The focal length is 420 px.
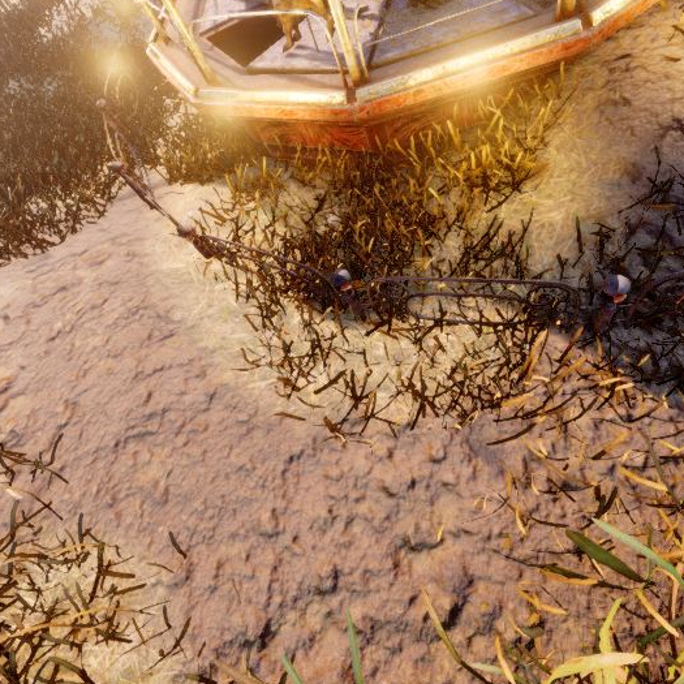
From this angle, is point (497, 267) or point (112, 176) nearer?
point (497, 267)

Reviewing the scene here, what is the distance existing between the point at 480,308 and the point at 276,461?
216 centimetres

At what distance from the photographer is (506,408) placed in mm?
3060

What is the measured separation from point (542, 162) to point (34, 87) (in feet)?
34.6

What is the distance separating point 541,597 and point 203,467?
7.80 ft

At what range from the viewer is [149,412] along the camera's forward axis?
3479 millimetres

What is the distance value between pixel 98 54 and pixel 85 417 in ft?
33.2

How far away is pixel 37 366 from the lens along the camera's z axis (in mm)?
4160

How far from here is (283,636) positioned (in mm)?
2514

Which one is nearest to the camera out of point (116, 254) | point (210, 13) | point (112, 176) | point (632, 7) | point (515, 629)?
point (515, 629)

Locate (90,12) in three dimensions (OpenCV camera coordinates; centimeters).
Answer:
(-604, -799, 1041)

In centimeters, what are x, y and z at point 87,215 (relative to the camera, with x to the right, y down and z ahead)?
(-369, -185, 634)

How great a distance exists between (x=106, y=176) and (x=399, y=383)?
21.4ft

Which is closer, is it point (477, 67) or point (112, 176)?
point (477, 67)

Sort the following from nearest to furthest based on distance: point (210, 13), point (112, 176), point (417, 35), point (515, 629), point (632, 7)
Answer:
point (515, 629) → point (632, 7) → point (417, 35) → point (210, 13) → point (112, 176)

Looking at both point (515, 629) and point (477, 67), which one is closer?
point (515, 629)

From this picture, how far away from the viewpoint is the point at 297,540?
280cm

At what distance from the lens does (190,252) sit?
15.9 ft

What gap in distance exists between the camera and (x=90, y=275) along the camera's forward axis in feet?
16.3

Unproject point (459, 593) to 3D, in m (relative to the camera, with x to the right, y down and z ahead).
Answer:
(0.71, 1.50, 2.47)

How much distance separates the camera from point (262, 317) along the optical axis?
3861mm

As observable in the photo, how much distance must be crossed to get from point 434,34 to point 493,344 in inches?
127

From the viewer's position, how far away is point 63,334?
436cm
